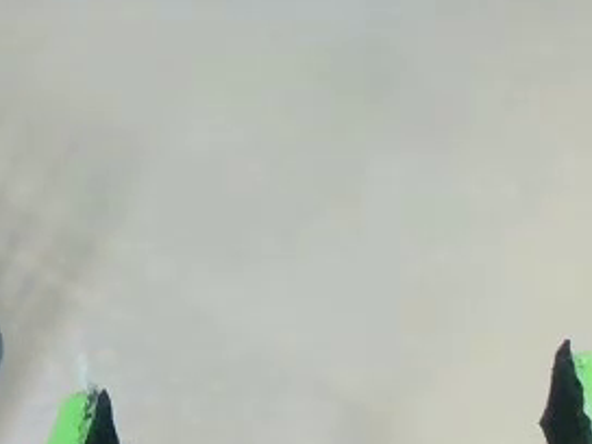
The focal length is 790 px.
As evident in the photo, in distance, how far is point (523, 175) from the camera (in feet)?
1.05

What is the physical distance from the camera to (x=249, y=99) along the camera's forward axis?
315 mm

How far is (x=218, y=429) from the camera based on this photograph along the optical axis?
12.90 inches

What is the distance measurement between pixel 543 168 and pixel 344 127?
0.09 m

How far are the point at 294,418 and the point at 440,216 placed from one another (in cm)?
10.3

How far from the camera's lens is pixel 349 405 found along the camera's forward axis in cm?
32.7

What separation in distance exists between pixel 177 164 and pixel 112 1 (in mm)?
73

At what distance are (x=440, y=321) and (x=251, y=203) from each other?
92mm

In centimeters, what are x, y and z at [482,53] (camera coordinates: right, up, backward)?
(7.7, 6.7, -31.4)

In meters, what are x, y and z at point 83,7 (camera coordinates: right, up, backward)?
(-0.086, 0.089, -0.310)

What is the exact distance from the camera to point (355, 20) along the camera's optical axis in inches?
12.29

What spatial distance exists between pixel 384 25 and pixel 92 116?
125 mm

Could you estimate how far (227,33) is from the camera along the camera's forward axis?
1.024ft

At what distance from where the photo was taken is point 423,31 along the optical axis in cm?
31.3

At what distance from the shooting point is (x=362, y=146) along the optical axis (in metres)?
0.32

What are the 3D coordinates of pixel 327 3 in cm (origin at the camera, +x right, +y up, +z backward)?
(1.4, 8.7, -31.1)

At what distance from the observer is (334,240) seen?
32.0 cm

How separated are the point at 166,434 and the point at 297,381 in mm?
60
